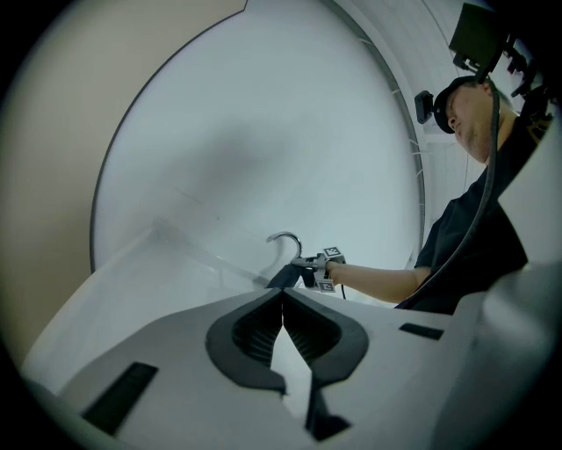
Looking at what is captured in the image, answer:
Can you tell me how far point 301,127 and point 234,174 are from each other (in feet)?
1.103

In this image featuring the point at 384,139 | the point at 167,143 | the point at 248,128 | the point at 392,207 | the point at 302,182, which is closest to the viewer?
the point at 167,143

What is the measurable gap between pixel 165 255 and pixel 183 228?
0.344 ft

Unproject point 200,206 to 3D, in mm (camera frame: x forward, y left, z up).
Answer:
(408, 272, 54)

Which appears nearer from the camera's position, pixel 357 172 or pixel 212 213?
pixel 212 213

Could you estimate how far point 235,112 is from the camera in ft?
1.212

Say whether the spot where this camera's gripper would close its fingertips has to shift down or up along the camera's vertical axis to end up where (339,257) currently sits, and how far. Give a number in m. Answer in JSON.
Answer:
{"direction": "down", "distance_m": 0.069}

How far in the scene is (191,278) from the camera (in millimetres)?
366

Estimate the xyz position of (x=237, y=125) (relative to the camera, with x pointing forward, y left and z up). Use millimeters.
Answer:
(388, 151, 340)

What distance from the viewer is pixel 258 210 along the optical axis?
19.73 inches

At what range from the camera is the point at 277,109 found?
416mm

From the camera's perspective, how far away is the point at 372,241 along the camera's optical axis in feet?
3.029

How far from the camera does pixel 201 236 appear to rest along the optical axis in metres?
0.427

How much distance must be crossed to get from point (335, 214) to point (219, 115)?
26.21 inches

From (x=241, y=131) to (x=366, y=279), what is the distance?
2.060ft

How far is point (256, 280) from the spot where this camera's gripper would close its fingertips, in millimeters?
492

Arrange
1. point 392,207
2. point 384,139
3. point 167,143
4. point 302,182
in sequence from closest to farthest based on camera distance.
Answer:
point 167,143
point 302,182
point 384,139
point 392,207

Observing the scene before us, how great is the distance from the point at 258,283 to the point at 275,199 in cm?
36.8

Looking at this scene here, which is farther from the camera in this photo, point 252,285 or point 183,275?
point 252,285

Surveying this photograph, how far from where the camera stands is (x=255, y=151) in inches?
17.36

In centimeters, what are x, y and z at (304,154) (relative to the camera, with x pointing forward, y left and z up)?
(51.8, -9.8, 29.0)

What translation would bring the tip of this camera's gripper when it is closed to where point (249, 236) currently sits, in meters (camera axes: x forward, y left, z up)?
(0.399, 0.130, -0.001)

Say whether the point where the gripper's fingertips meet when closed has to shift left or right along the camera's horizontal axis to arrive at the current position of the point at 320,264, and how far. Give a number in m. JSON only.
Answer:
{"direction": "right", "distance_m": 0.128}

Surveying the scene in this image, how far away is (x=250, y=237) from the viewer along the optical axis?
512 millimetres

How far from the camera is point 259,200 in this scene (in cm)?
49.5

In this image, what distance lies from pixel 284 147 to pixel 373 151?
26.66 inches

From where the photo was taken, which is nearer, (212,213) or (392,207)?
(212,213)
